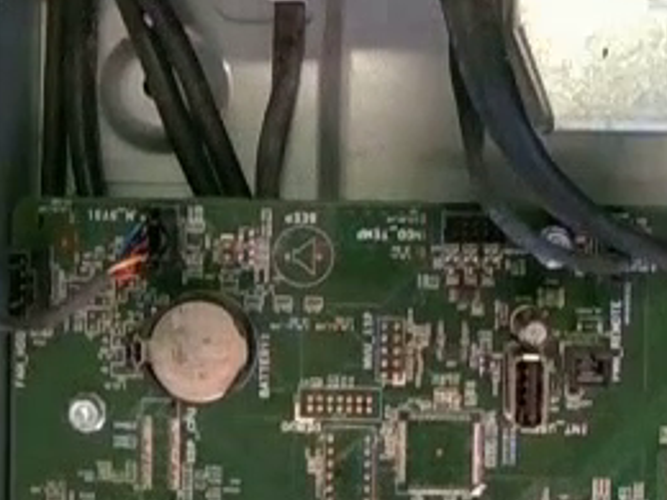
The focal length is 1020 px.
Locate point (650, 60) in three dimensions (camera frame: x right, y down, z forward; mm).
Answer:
(39, -23, 121)

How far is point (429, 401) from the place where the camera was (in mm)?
207

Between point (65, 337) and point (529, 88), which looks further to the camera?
point (65, 337)

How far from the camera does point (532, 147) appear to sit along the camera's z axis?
141 millimetres

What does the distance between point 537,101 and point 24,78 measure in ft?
0.426

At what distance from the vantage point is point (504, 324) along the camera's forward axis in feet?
0.674

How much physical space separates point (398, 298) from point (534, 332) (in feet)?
0.095

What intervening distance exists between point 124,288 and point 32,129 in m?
0.041

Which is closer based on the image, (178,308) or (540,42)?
(540,42)

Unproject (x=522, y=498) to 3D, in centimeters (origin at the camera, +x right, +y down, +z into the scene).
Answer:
(3.8, 5.0, 20.6)

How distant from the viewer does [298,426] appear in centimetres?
20.9

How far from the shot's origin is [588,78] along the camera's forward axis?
122 millimetres

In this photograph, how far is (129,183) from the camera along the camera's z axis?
0.227 m

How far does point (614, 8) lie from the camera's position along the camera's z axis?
0.397ft

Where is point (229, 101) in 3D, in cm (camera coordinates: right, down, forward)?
(-2.3, -3.3, 22.5)

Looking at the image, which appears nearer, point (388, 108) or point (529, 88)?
point (529, 88)

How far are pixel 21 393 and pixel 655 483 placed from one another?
0.130 metres

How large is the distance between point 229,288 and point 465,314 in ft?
0.158

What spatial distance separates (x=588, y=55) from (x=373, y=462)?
11.2 centimetres

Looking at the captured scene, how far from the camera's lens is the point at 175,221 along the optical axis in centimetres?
20.9

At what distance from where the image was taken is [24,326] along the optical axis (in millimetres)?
194
